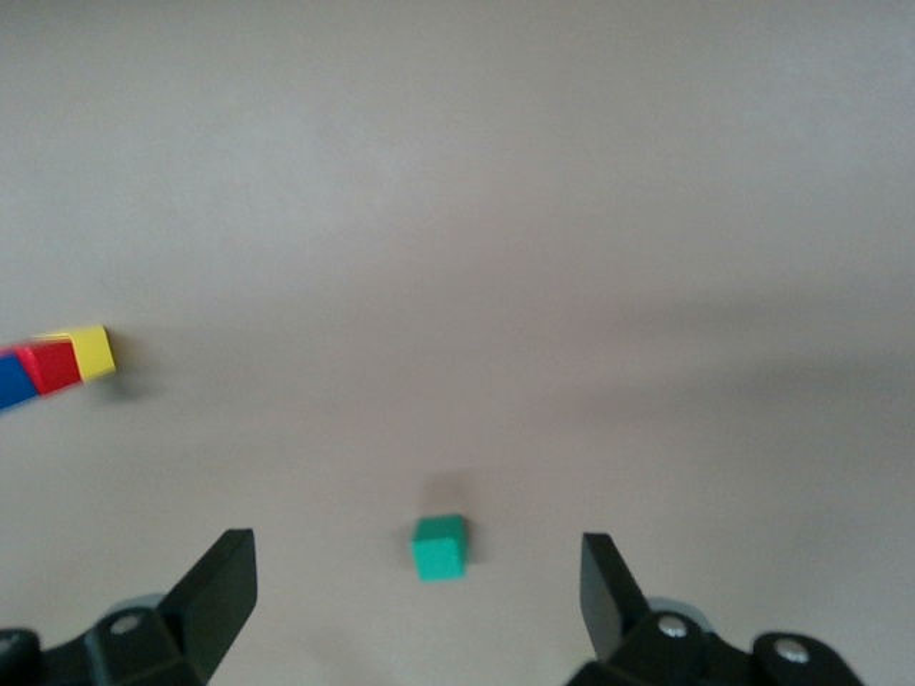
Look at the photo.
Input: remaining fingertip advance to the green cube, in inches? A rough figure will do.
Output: 16 inches.
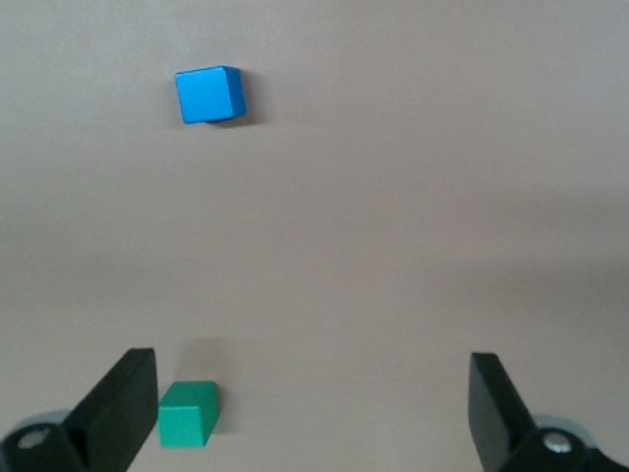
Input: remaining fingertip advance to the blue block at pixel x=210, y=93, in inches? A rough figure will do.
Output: 14 inches.
